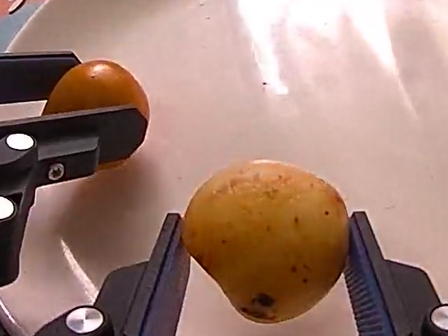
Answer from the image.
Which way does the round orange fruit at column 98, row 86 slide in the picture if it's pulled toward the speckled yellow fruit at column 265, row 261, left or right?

Right

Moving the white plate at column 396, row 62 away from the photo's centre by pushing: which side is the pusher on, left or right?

Left

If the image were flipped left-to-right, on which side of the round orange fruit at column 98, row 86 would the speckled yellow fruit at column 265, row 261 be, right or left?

Left

